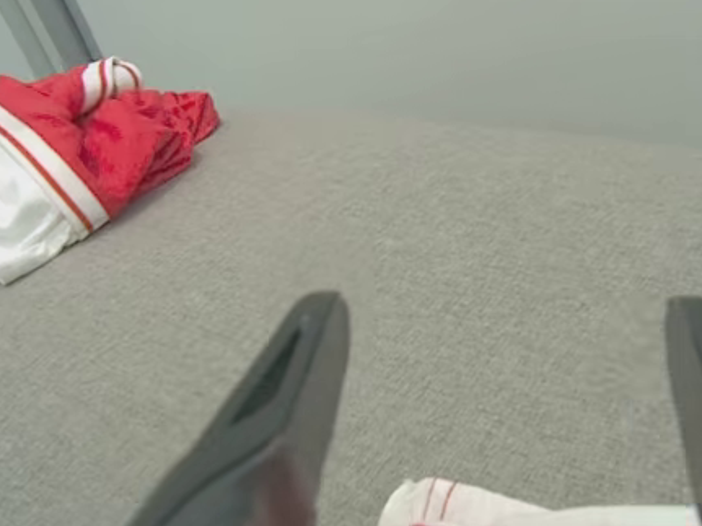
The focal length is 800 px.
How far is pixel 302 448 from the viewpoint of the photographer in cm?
8.7

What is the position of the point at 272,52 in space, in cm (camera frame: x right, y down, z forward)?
(-8.7, -24.3, 94.7)

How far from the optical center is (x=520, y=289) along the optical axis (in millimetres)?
316

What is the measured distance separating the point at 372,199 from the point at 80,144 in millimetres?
169

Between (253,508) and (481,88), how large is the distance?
749 mm

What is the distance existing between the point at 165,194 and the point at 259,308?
6.21 inches

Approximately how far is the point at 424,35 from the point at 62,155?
1.429ft

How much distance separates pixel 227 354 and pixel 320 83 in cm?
63.6

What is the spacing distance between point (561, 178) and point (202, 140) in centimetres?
26.4

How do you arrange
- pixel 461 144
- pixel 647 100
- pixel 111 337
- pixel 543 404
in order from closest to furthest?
pixel 543 404, pixel 111 337, pixel 461 144, pixel 647 100

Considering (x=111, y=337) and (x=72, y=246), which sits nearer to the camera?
(x=111, y=337)

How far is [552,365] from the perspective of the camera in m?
0.277

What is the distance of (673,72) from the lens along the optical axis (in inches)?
25.46

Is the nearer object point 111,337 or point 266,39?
point 111,337

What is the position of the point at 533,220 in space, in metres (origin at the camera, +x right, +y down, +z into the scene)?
(0.083, -0.019, 0.356)

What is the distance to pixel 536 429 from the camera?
0.257 m

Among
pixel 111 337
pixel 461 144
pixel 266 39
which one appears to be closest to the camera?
pixel 111 337

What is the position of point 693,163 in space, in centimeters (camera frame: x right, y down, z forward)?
(17.0, -5.0, 38.0)

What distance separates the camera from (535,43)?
717 mm

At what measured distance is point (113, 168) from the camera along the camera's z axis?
0.474 metres

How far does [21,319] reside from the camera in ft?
1.366

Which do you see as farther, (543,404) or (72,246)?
(72,246)

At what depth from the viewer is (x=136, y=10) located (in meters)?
1.053
